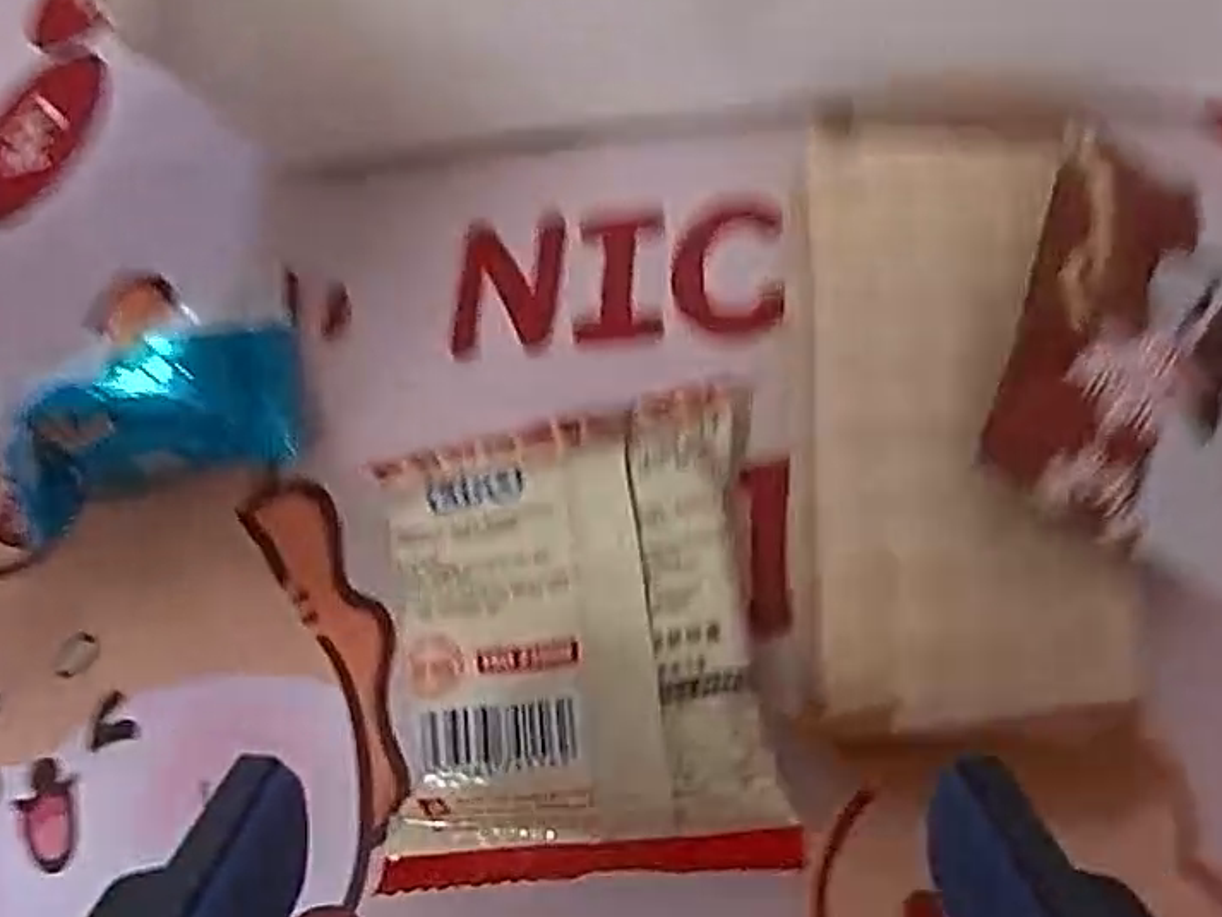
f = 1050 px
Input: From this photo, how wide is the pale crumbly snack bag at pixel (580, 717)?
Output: 57 millimeters
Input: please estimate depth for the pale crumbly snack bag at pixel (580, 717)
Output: 162 millimeters
